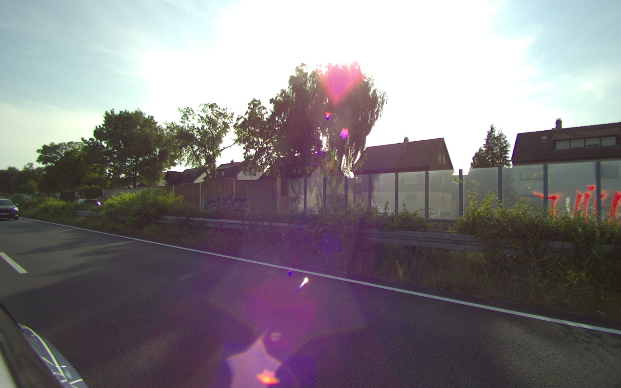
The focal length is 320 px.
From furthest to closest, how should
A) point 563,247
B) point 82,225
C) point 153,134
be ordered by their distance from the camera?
point 153,134 > point 82,225 > point 563,247

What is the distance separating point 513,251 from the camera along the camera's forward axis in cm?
564

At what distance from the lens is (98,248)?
9.87m

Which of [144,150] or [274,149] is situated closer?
[274,149]

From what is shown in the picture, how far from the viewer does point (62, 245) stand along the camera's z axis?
1073 centimetres

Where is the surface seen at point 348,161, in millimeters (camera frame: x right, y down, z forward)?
(3867, -2723, 28923)

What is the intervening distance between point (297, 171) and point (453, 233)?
86.6ft

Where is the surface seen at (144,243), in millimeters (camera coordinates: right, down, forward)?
(-5393, 1659, 10772)

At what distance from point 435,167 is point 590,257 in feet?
127

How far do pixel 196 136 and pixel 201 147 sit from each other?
4.45m

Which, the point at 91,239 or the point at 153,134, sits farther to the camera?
the point at 153,134

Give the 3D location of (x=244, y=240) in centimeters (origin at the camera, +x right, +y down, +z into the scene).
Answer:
(-190, 143, 991)

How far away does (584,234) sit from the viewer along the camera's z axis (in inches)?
197

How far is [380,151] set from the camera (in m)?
48.1

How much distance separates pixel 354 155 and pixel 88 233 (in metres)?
20.5

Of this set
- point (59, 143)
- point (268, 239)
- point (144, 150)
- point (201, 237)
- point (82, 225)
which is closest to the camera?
point (268, 239)

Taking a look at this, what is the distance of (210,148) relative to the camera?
40826 millimetres

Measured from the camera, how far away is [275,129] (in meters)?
29.7

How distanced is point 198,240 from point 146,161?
5227 cm

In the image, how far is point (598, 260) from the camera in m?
4.82

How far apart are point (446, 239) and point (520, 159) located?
1343 inches

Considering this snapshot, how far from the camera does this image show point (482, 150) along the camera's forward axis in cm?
3348

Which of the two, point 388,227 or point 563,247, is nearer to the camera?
point 563,247
